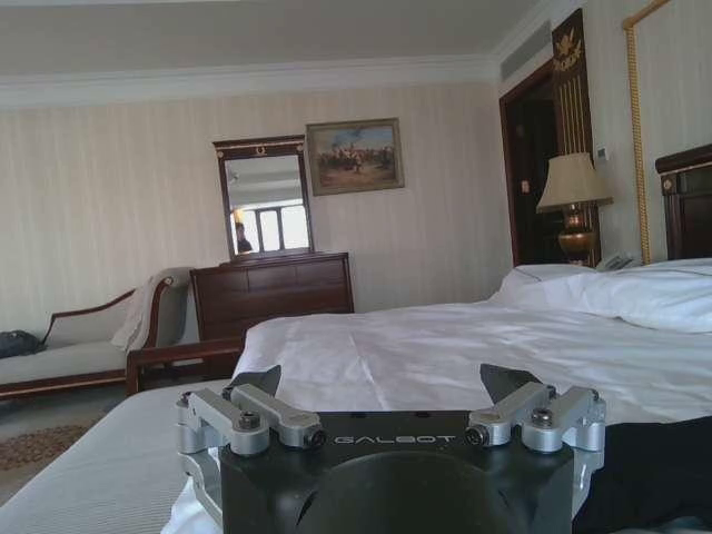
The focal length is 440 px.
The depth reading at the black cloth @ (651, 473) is 0.47m.
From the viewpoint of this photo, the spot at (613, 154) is 2.65m away.
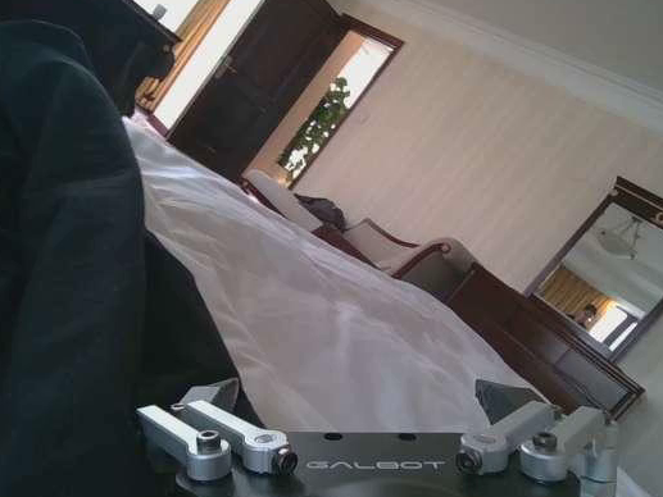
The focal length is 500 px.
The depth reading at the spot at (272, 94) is 5.14m.
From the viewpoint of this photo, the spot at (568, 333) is 2.76m away.
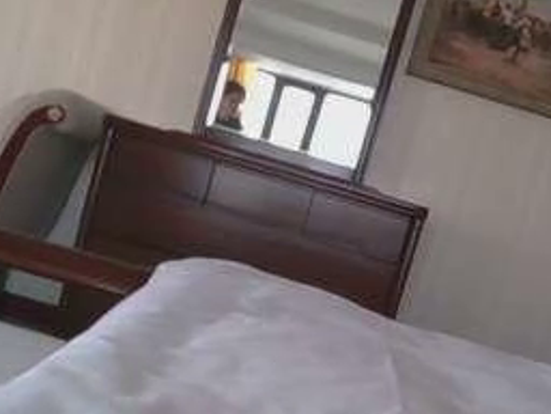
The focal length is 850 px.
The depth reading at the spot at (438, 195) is 3.45m.
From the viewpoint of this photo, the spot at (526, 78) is 3.43m away.
